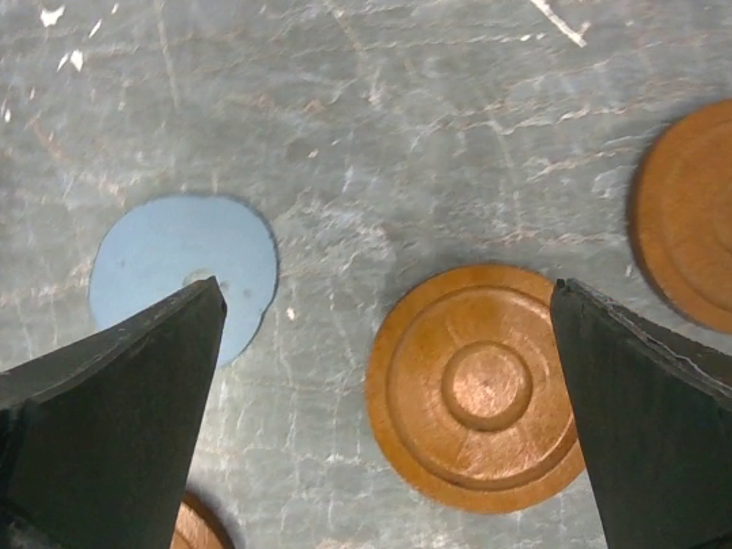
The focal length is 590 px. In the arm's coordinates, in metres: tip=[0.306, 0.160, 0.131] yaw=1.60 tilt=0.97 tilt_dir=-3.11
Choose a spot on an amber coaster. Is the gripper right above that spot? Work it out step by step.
Amber coaster: pixel (467, 400)
Going straight down, the gripper lands at: (389, 283)
Offset right in the picture: about 0.034 m
Offset up in the picture: about -0.052 m
Picture right, in the arm's axes = (cos(yaw), sin(yaw)) = (cos(1.60), sin(1.60)) = (-0.029, 1.000)
Picture up, in the arm's axes = (-sin(yaw), cos(yaw)) = (-1.000, -0.029)
Move = offset right * picture right + offset up * picture up = 0.034 * (-0.029, 1.000) + (-0.052) * (-1.000, -0.029) = (0.051, 0.036) m
Goal = tip + move = (0.306, 0.160) + (0.051, 0.036) = (0.357, 0.196) m
Distance to move = sqrt(0.051^2 + 0.036^2) = 0.062 m
Lined up (within 0.02 m)? 0.062 >= 0.02, so no
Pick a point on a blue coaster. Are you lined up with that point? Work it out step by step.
Blue coaster: pixel (184, 239)
Going straight down, the gripper lands at: (389, 283)
Offset right in the picture: about -0.095 m
Offset up in the picture: about 0.021 m
Picture right, in the arm's axes = (cos(yaw), sin(yaw)) = (cos(1.60), sin(1.60)) = (-0.029, 1.000)
Picture up, in the arm's axes = (-sin(yaw), cos(yaw)) = (-1.000, -0.029)
Move = offset right * picture right + offset up * picture up = -0.095 * (-0.029, 1.000) + 0.021 * (-1.000, -0.029) = (-0.018, -0.096) m
Goal = tip + move = (0.306, 0.160) + (-0.018, -0.096) = (0.288, 0.064) m
Distance to move = sqrt((-0.018)^2 + (-0.096)^2) = 0.098 m
Lined up (within 0.02 m)? 0.098 >= 0.02, so no
